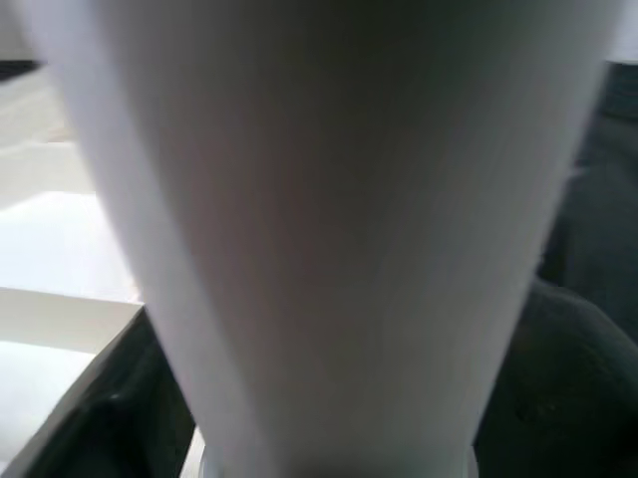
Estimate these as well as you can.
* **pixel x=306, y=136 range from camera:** 4.6 centimeters
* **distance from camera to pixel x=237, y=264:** 5.6 centimeters
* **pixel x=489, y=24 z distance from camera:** 4.0 centimeters
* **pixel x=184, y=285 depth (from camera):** 6.0 centimeters
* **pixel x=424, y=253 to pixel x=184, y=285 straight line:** 3.5 centimeters
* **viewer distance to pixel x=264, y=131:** 4.7 centimeters
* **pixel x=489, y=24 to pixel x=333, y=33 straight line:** 1.5 centimeters
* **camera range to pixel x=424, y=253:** 5.1 centimeters
